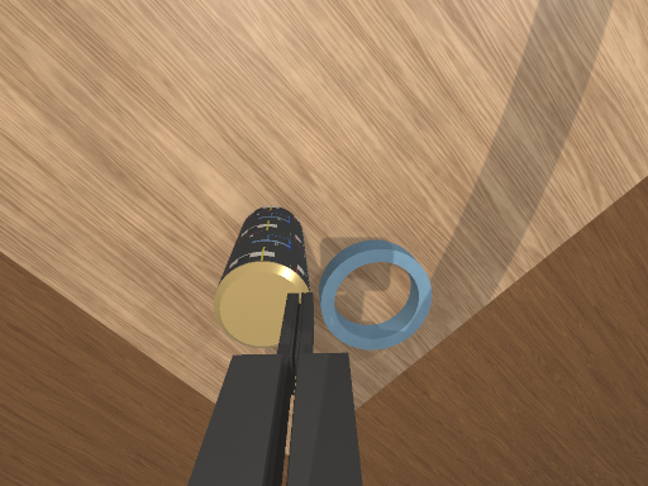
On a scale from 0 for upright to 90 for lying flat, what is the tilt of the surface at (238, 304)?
90°.
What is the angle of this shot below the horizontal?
70°.
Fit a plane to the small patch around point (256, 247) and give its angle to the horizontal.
90°.
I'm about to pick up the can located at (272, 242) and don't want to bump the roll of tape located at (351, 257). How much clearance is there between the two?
31 millimetres.
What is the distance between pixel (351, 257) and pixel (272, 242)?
104 millimetres.
